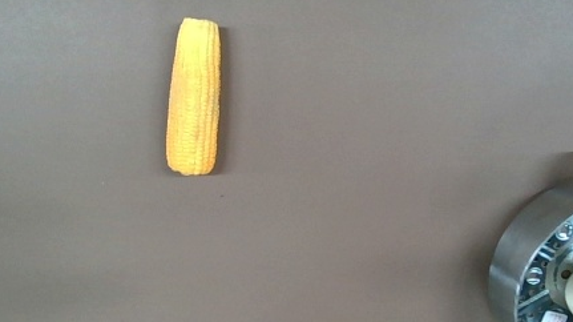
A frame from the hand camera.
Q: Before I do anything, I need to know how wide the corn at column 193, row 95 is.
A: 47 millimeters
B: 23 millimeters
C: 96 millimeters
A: A
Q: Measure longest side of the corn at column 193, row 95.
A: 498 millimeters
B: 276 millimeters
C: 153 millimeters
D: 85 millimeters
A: C
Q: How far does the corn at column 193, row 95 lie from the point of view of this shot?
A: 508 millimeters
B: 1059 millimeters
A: A
